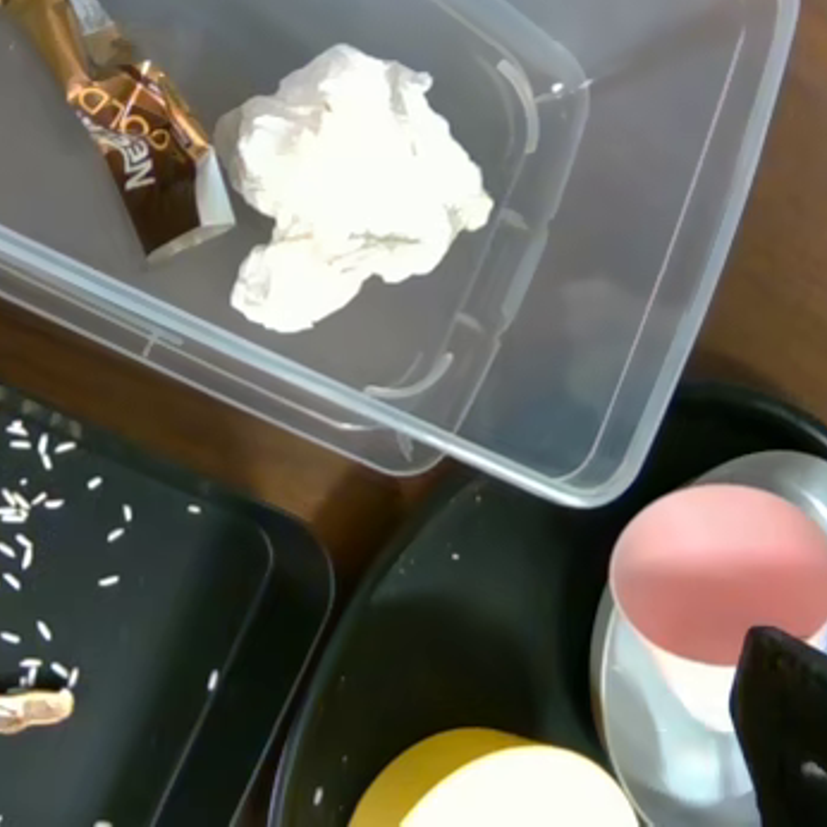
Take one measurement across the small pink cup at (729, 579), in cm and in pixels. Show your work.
Actual size ≈ 7.8 cm
Opposite edges: (653, 651), (802, 513)
Size in pixels = sqrt((802 - 653)^2 + (651 - 513)^2) = 203 px
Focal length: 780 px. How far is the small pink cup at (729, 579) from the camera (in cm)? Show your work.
Depth = focal length * actual size / size in pixels = 780 * 7.8 / 203 = 30.0 cm
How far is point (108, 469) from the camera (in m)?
0.266
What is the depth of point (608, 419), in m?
0.228
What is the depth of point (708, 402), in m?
0.342
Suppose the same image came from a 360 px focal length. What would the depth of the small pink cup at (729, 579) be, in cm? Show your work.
Depth = focal length * actual size / size in pixels = 360 * 7.8 / 203 = 13.8 cm
